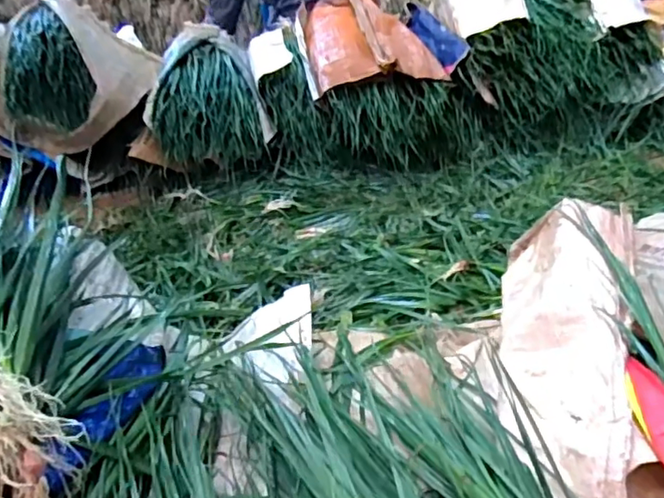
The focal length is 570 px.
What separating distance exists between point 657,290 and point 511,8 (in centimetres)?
119.7

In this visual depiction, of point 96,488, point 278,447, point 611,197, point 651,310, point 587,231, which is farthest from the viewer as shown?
point 611,197

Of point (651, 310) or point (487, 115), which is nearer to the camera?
point (651, 310)

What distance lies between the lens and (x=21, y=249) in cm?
63.9

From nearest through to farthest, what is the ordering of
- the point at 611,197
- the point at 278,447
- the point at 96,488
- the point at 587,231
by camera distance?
the point at 96,488 < the point at 278,447 < the point at 587,231 < the point at 611,197

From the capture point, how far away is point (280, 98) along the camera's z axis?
1.644 m

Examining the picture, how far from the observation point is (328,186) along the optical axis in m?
1.605

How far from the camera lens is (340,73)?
159.5cm

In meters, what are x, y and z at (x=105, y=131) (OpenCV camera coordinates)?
(-0.634, -0.330, 1.629)

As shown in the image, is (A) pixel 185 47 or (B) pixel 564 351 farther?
(A) pixel 185 47

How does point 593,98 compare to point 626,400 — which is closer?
point 626,400

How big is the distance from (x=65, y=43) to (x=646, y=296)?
1.636 metres

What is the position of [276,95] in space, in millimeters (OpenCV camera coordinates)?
(-156, -435, 1638)

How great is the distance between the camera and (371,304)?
109.0cm

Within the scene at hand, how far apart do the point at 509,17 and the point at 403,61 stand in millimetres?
324

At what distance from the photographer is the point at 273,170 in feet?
5.513

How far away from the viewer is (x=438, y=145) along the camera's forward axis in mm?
1660

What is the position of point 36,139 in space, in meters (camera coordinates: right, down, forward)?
(-0.860, -0.318, 1.697)

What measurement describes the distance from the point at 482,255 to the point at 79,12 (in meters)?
1.417

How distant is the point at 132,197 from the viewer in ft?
5.729

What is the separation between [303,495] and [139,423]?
176mm

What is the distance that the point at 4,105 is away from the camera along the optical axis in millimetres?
1683

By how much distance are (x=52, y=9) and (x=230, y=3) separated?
0.732m
